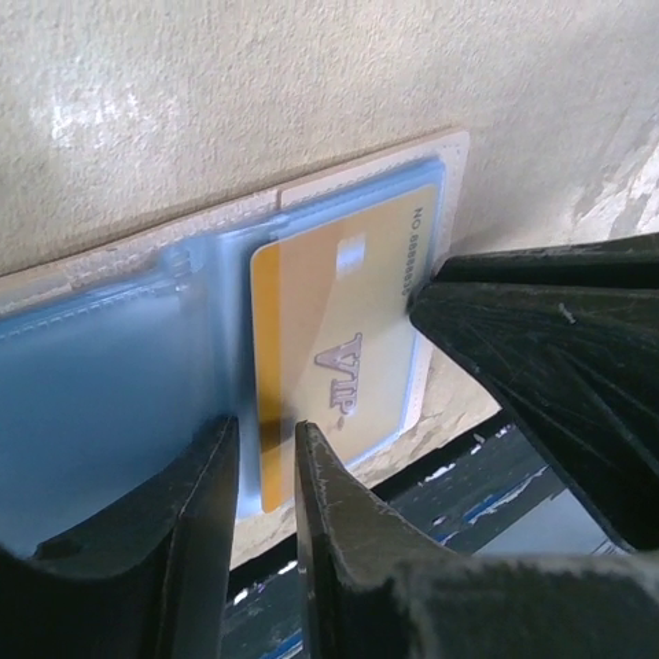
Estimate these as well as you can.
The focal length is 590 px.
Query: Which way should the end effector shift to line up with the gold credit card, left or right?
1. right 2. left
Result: 1
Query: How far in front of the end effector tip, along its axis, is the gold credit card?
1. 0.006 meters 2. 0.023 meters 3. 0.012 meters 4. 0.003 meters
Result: 2
